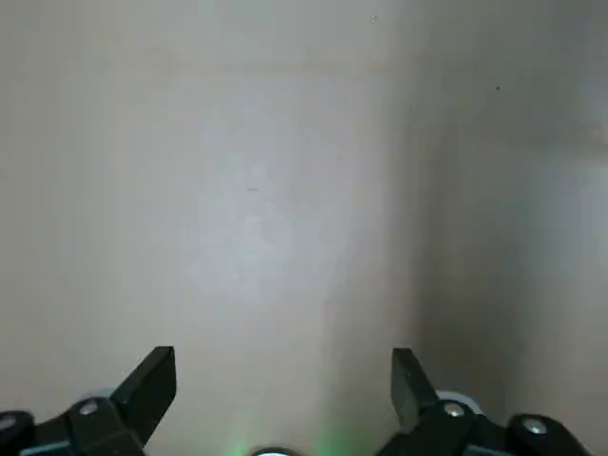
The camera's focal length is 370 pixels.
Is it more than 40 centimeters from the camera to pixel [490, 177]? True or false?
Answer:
true
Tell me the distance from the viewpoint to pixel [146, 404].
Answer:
approx. 11.7 centimeters
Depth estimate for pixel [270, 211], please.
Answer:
approx. 56.2 centimeters
